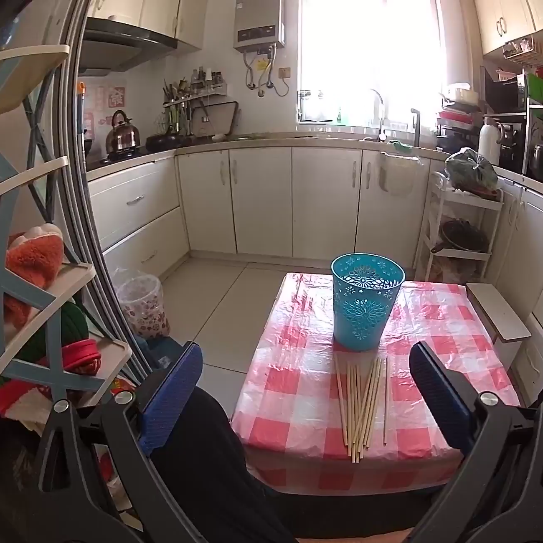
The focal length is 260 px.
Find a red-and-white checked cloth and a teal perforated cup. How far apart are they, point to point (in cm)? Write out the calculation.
Red-and-white checked cloth: pixel (302, 384), depth: about 41.6 cm
Teal perforated cup: pixel (365, 307), depth: about 42.4 cm
Offset across the image: about 17.2 cm
Depth offset = 42.4 - 41.6 = 0.8 cm
Straight-line distance = sqrt(offset across the image^2 + depth offset^2) = sqrt(17.2^2 + 0.8^2) = 17.2 cm
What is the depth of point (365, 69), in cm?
141.5
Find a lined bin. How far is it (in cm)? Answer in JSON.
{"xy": [143, 305], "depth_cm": 90.9}
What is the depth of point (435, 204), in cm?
112.0
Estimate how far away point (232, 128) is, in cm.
165.6
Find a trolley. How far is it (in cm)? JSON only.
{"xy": [460, 254], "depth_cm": 111.2}
